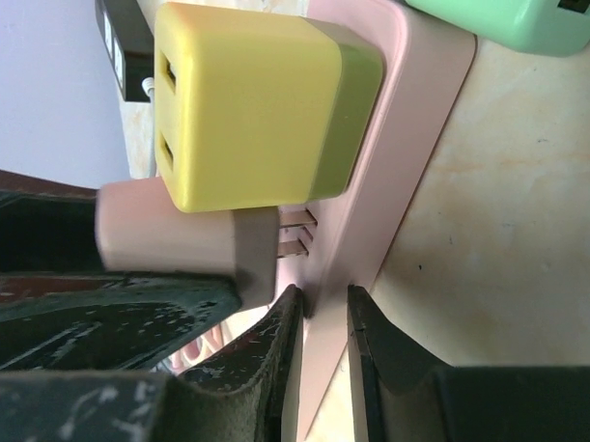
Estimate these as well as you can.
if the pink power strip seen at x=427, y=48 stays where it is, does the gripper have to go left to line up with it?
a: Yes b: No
b
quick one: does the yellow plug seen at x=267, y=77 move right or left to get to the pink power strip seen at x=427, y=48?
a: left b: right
b
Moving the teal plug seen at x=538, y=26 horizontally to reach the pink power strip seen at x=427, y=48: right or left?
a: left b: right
a
